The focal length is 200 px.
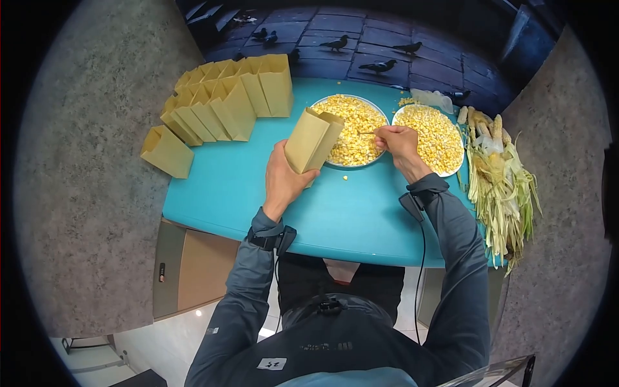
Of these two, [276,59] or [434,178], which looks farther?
[276,59]

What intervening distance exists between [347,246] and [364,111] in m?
0.37

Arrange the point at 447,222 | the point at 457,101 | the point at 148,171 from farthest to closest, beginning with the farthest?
the point at 457,101
the point at 148,171
the point at 447,222

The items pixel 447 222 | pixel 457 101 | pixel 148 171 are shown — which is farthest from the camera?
pixel 457 101

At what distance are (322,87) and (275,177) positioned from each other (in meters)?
0.40

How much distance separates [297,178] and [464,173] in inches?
19.68

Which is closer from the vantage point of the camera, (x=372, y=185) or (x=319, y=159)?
(x=319, y=159)

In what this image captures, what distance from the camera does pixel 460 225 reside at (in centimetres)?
30.8

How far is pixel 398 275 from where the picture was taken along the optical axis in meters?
0.66

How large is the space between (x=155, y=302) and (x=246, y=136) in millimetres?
658

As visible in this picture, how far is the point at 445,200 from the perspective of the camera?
1.100 feet

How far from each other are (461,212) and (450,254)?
3.55 inches

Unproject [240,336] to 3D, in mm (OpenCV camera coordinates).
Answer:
(-137, 261, 275)

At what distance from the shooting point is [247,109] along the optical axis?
1.658ft

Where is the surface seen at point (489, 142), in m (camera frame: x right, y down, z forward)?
(0.558, -0.167, 0.434)

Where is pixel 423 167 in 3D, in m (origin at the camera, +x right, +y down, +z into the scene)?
(0.225, -0.056, 0.366)

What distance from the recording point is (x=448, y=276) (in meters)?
0.31

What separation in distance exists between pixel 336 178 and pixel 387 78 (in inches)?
15.64

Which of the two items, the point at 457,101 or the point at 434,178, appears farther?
the point at 457,101

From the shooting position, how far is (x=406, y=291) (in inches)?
41.26

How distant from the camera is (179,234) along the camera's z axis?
601 mm

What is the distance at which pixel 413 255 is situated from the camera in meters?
0.43

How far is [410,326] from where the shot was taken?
0.99m
